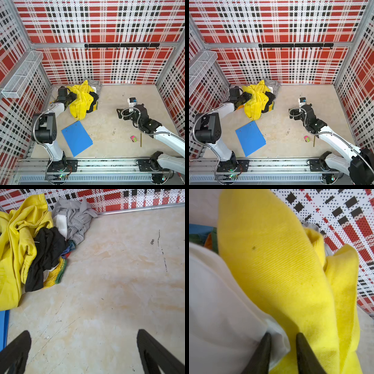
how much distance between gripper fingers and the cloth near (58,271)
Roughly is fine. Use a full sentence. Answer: The distance from the fingertips to the cloth near (58,271) is 296 mm.
